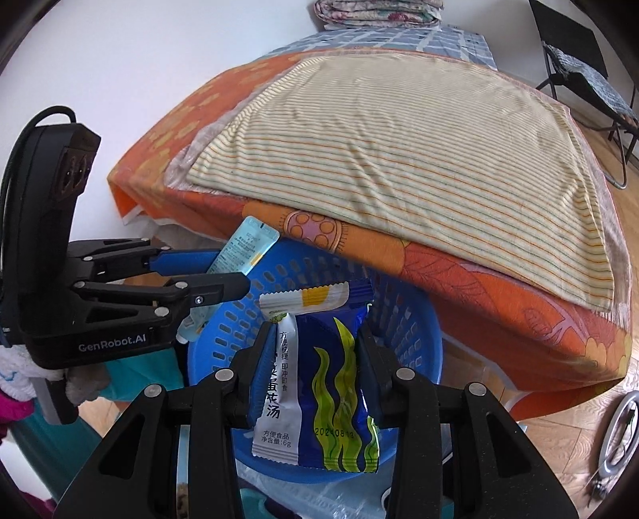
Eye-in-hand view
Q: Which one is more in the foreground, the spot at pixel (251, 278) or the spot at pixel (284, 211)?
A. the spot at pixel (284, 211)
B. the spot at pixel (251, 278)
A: A.
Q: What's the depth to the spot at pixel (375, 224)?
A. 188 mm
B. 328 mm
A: A.
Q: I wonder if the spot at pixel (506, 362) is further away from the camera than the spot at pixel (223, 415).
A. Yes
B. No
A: A.
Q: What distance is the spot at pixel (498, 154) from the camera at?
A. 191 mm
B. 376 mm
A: A.
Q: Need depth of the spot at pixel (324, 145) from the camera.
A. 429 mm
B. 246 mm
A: B.
